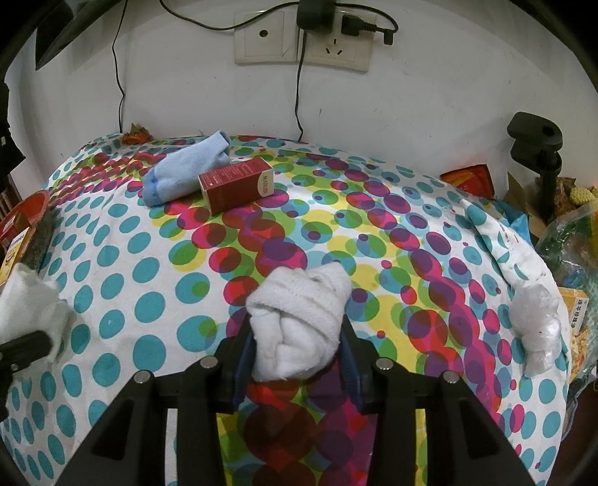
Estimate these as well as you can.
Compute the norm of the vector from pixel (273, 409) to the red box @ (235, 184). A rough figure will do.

About 16 cm.

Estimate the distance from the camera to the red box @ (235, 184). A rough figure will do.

About 18 cm.

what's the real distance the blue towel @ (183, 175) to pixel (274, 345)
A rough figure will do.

About 17 cm.

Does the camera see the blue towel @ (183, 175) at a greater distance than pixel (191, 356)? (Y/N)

Y.

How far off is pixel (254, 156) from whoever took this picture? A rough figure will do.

About 26 cm.

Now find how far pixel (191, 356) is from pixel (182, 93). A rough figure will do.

About 37 cm.

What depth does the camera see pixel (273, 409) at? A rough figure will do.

About 10 cm.

